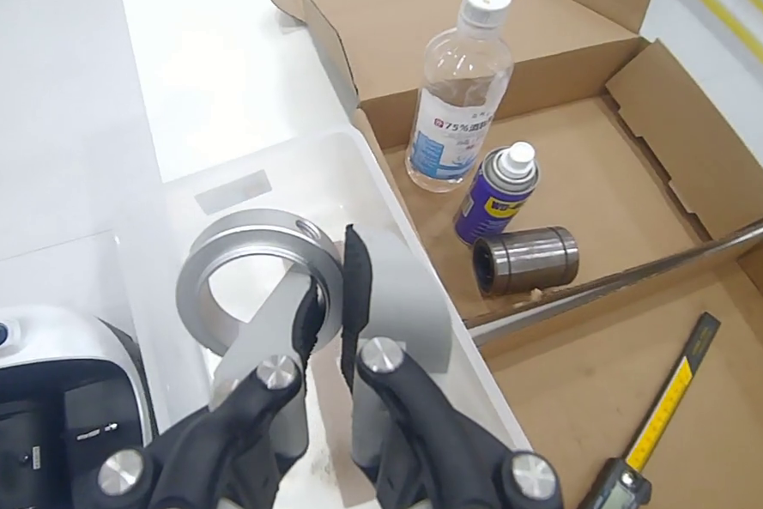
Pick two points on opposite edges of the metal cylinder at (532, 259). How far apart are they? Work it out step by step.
Physical span: about 8.2 cm
Opposite edges: (473, 267), (577, 254)
Span in the image = sqrt((577 - 473)^2 + (267 - 254)^2) = 105 px
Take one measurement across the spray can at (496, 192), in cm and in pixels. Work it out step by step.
Physical span: about 4.1 cm
Opposite edges: (473, 179), (520, 206)
Span in the image = sqrt((520 - 473)^2 + (206 - 179)^2) = 54 px
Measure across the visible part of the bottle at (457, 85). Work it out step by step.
Physical span: about 5.9 cm
Opposite edges: (424, 79), (503, 94)
Span in the image = sqrt((503 - 424)^2 + (94 - 79)^2) = 80 px
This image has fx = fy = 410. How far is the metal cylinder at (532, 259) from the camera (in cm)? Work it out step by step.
Distance from the camera = focal length * physical span / span in the image = 410 * 8.2 / 105 = 32.0 cm
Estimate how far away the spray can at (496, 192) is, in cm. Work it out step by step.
Distance from the camera = focal length * physical span / span in the image = 410 * 4.1 / 54 = 31.1 cm
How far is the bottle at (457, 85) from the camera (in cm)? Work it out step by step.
Distance from the camera = focal length * physical span / span in the image = 410 * 5.9 / 80 = 30.2 cm
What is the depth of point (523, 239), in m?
0.334
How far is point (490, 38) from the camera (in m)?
0.268
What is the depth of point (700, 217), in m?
0.374
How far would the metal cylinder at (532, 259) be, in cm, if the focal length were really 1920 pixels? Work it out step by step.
Distance from the camera = focal length * physical span / span in the image = 1920 * 8.2 / 105 = 149.9 cm
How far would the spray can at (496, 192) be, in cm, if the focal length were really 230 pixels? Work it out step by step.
Distance from the camera = focal length * physical span / span in the image = 230 * 4.1 / 54 = 17.5 cm
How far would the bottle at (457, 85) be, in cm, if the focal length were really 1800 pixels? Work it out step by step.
Distance from the camera = focal length * physical span / span in the image = 1800 * 5.9 / 80 = 132.8 cm
